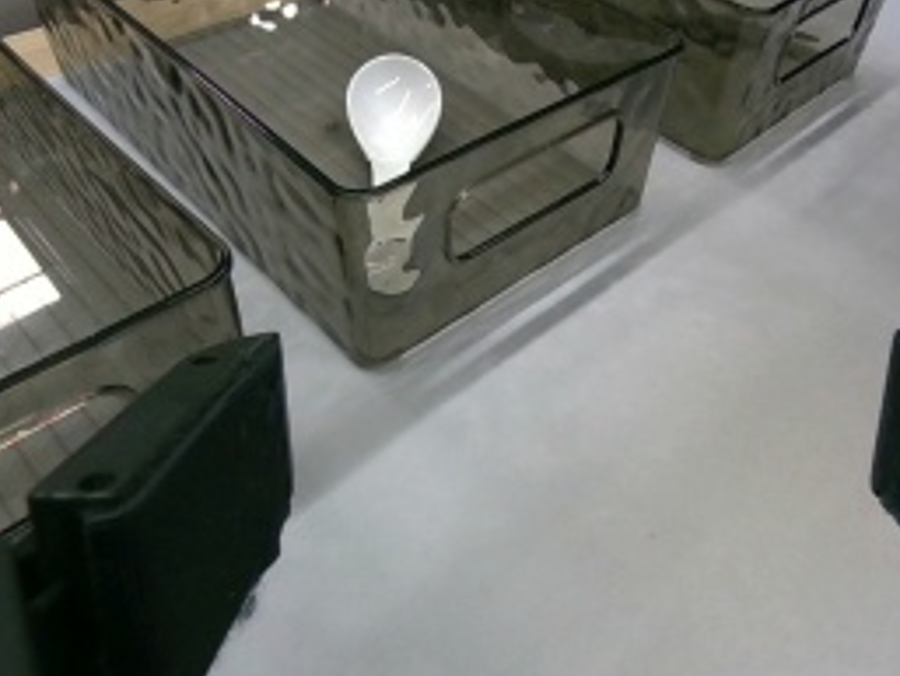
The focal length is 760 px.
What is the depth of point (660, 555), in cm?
22.1
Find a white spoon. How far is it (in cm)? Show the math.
Position in the image: (393, 96)
Endpoints: (356, 129), (438, 98)
Size in the image = sqrt((438 - 356)^2 + (129 - 98)^2) = 88 px
True size: about 4.0 cm
Depth = focal length * true size / size in the image = 760 * 4.0 / 88 = 34.5 cm
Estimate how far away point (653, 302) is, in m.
0.293
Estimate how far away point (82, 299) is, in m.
0.269
